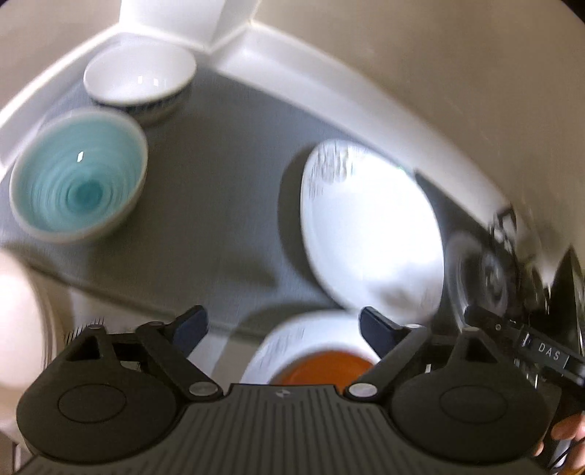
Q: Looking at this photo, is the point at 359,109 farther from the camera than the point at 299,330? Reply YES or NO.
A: YES
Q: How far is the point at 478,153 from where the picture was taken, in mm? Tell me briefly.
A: The camera is separated from the point at 478,153 by 425mm.
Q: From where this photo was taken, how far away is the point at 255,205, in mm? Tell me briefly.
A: The point at 255,205 has a depth from the camera of 257mm.
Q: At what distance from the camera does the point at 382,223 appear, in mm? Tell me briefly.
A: From where the picture was taken, the point at 382,223 is about 321mm away.
